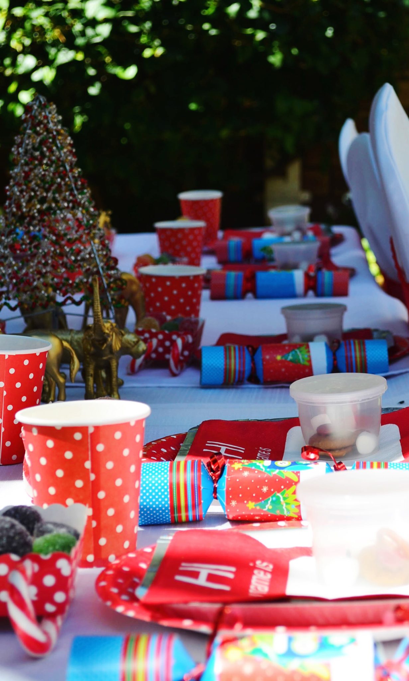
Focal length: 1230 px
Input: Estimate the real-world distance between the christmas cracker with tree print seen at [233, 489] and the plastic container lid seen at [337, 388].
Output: 0.146 m
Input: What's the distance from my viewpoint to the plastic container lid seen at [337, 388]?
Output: 0.994 m
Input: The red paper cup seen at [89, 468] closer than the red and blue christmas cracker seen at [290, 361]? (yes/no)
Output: Yes
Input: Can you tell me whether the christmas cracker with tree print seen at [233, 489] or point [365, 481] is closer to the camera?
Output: Point [365, 481]
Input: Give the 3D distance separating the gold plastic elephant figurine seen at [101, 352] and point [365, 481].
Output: 0.495 m
